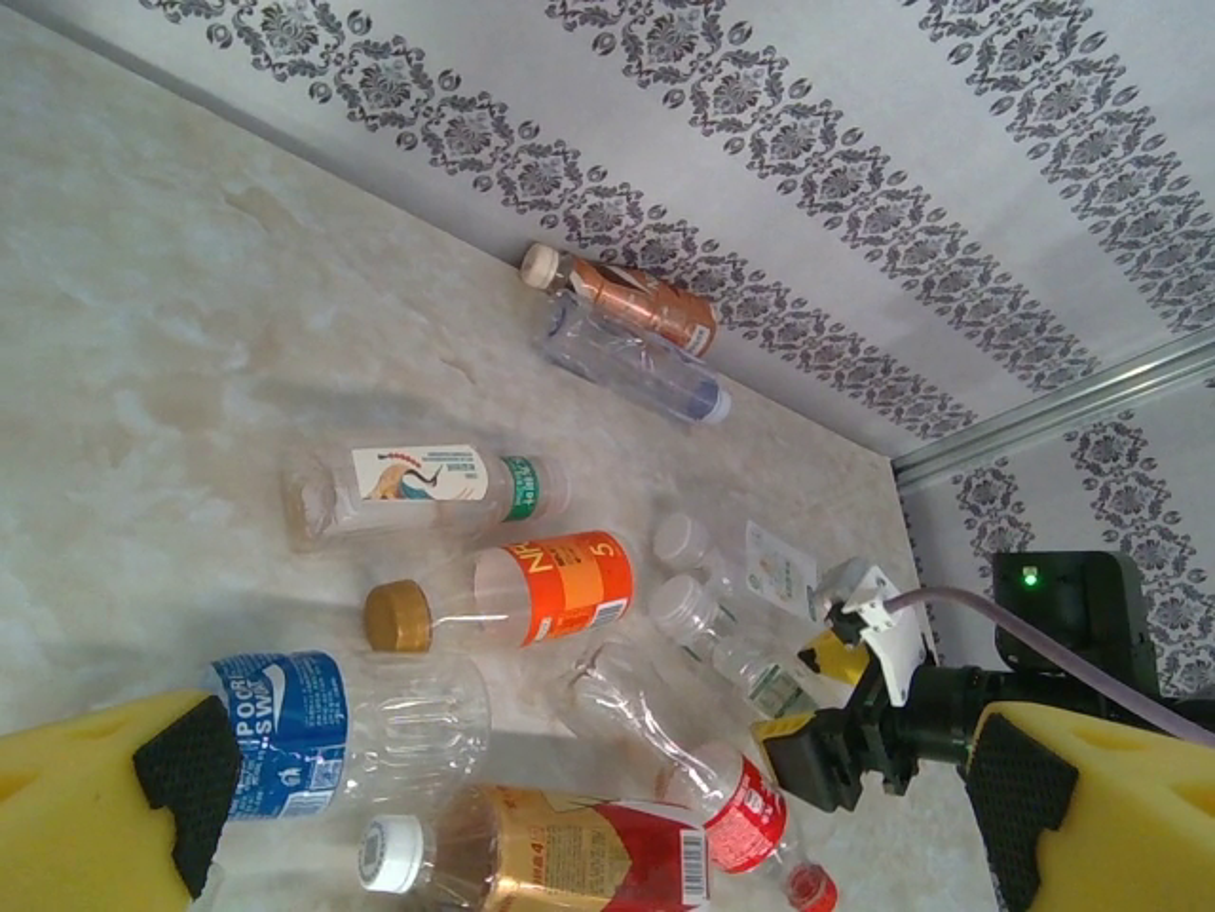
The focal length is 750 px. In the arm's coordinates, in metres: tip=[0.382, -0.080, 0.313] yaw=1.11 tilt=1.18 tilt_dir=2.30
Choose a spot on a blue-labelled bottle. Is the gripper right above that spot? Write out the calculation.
Blue-labelled bottle: pixel (342, 713)
Spot straight below the gripper: (80, 868)
Error right in the picture ≈ 0.065 m
Error up in the picture ≈ 0.057 m
Picture right, in the arm's axes = (cos(yaw), sin(yaw)) = (cos(1.11), sin(1.11)) = (0.445, 0.896)
Picture up, in the arm's axes = (-sin(yaw), cos(yaw)) = (-0.896, 0.445)
Move = error right * picture right + error up * picture up = 0.065 * (0.445, 0.896) + 0.057 * (-0.896, 0.445) = (-0.022, 0.084) m
Goal = tip + move = (0.382, -0.080) + (-0.022, 0.084) = (0.360, 0.004) m
Distance to move = sqrt((-0.022)^2 + 0.084^2) = 0.087 m
Lined up (within 0.02 m)? 0.087 >= 0.02, so no
